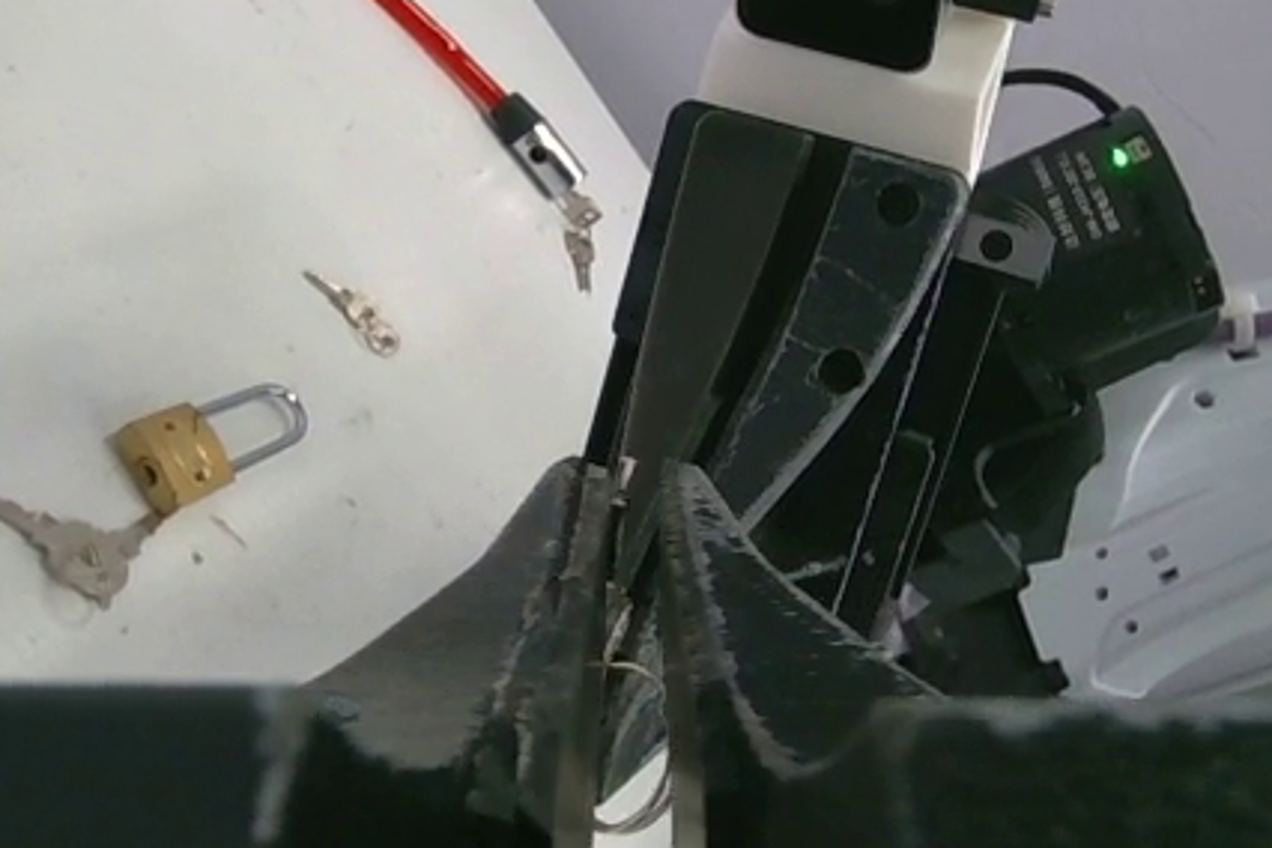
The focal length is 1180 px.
the small long-shackle padlock width ... 2.6 cm
distant one of the small long-shackle padlock, the key at x=362, y=315 ... the key
measured distance the key at x=362, y=315 to the small long-shackle padlock at x=168, y=449 ... 13.4 cm
